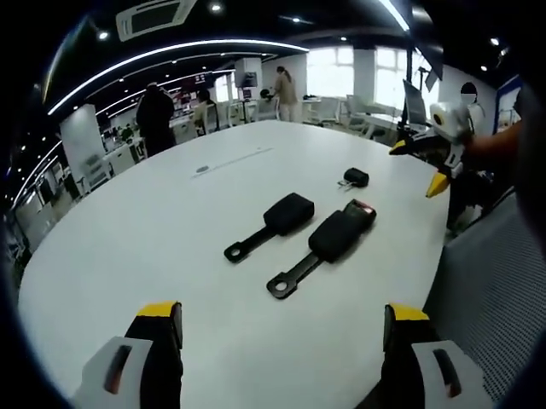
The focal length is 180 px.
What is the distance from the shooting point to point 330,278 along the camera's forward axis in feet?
0.707

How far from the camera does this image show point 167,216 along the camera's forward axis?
32.6cm

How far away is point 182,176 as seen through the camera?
0.463 meters

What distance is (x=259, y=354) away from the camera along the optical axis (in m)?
0.147

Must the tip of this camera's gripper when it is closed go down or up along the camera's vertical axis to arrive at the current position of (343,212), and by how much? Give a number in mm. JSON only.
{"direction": "up", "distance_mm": 67}

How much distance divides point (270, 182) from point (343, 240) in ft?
0.751

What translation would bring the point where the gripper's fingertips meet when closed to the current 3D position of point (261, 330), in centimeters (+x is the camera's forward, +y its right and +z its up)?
(5.3, -2.6, -6.3)

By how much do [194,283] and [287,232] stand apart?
15.4 cm

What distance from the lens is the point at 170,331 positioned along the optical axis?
62 mm

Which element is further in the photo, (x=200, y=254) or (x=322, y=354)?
(x=200, y=254)

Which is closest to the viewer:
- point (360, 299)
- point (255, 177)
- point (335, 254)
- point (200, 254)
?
point (360, 299)

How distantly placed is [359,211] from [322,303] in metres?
0.156

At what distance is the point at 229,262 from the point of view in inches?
9.40

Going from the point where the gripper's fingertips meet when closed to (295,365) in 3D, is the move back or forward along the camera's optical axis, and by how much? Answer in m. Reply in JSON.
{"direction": "forward", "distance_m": 0.021}

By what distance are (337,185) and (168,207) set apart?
0.382 metres

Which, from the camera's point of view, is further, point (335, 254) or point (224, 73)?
point (224, 73)

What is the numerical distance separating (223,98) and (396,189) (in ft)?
16.324

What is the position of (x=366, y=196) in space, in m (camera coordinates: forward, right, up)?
(0.349, 0.177, 0.046)

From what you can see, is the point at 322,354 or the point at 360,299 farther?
the point at 360,299

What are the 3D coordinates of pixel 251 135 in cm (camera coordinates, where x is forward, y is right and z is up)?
(75.2, -14.0, 37.9)

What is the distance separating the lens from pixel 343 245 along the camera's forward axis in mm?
227

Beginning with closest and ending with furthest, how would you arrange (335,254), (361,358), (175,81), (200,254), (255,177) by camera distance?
(361,358), (335,254), (200,254), (255,177), (175,81)

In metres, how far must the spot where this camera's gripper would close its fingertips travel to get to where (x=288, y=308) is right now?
0.085

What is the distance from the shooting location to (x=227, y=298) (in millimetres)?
198

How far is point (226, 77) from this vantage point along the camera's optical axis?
3.620m

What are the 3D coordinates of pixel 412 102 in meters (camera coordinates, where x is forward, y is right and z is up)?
(0.535, 0.595, 0.528)

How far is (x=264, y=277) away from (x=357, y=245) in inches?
5.64
